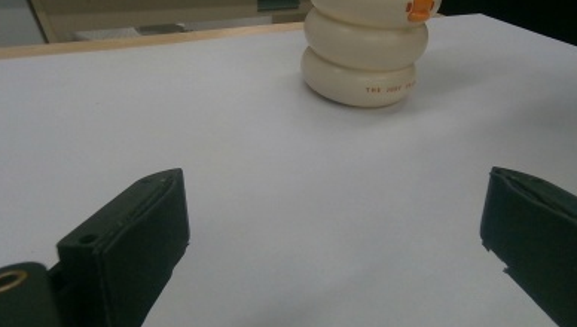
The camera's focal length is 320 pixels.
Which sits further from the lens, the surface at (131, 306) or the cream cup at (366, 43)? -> the cream cup at (366, 43)
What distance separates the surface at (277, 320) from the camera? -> 13.2 cm
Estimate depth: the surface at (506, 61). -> 38.4 cm
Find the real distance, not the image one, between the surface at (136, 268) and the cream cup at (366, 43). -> 21.8 cm
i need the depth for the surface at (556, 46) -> 44.7 cm
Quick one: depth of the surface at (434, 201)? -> 19.0 cm
